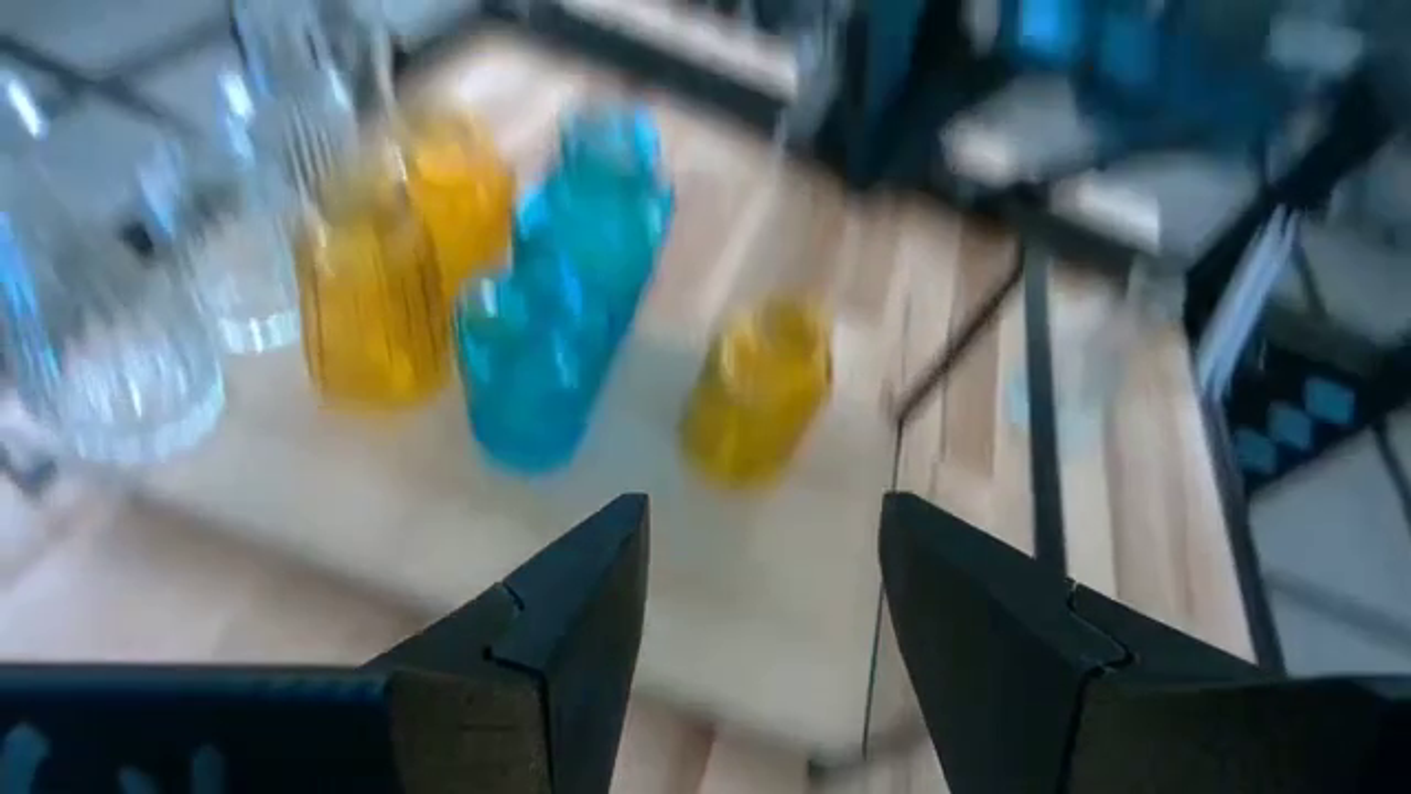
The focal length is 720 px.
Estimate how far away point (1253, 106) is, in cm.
18.1
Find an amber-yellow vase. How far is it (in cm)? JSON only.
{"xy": [757, 400], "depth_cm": 33.2}
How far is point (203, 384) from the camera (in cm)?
33.3
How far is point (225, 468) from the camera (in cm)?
31.4
